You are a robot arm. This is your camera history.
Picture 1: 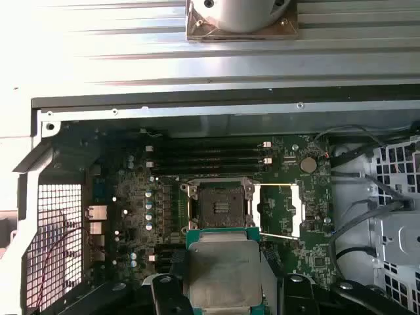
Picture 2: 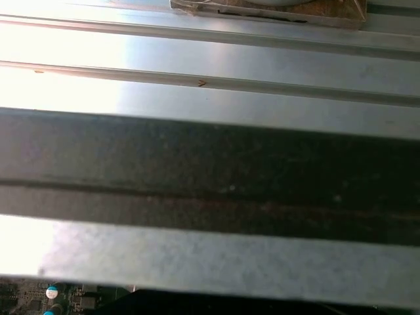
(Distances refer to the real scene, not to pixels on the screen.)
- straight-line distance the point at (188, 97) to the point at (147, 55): 5 centimetres
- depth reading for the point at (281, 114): 21 centimetres
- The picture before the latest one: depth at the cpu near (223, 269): 16 centimetres
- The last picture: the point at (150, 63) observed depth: 21 centimetres
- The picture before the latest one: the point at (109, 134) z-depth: 30 centimetres
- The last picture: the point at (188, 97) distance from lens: 21 centimetres
